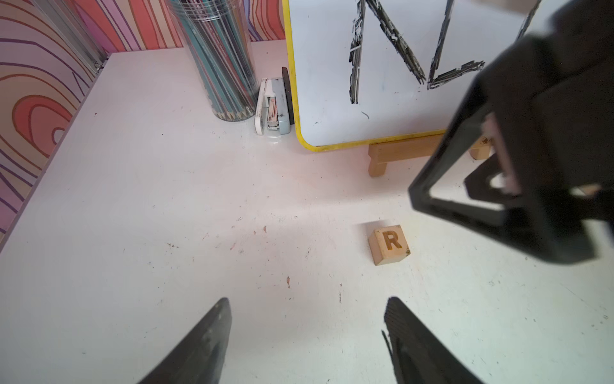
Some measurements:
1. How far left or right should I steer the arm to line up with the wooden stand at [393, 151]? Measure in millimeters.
98 to the right
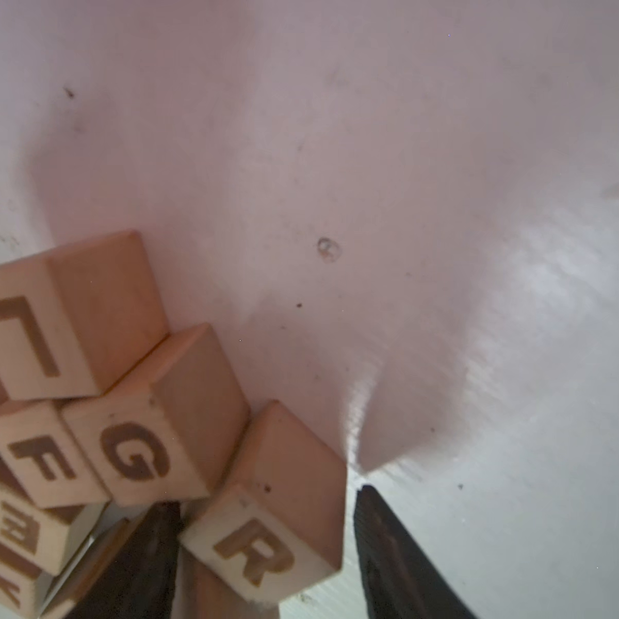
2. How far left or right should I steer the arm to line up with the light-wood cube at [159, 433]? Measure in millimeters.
26 to the left
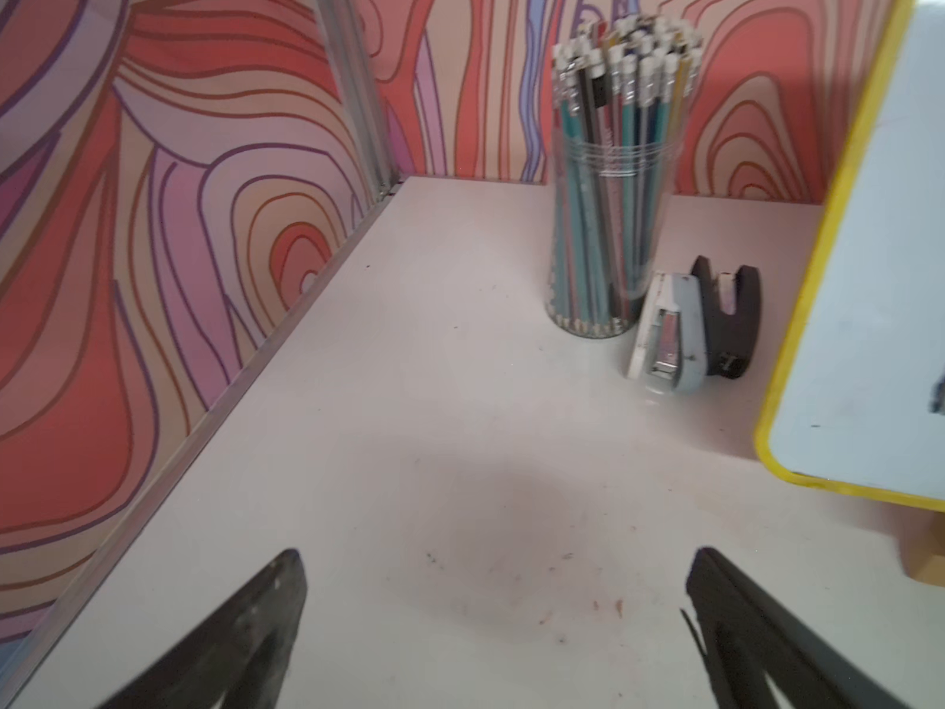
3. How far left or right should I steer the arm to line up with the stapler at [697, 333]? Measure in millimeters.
143 to the right
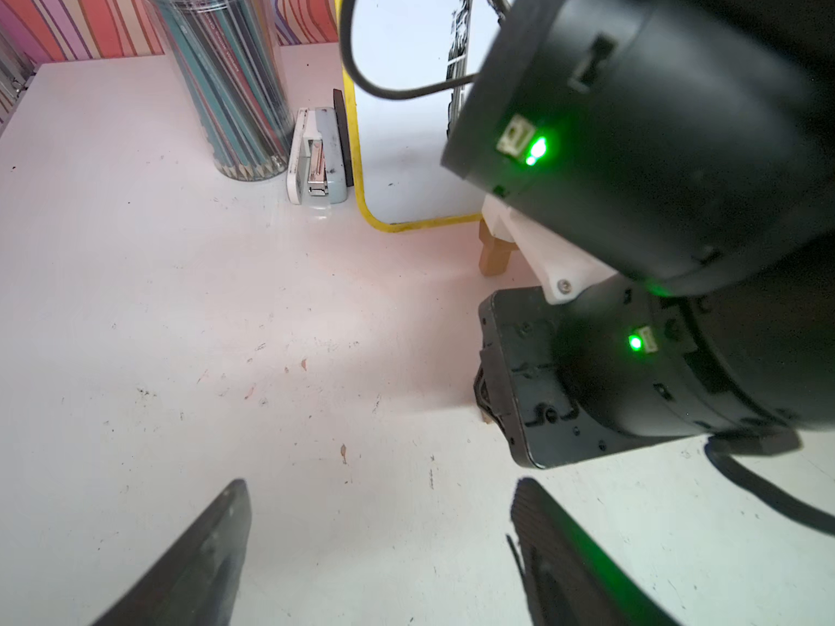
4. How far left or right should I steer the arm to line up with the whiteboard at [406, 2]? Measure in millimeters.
13 to the right
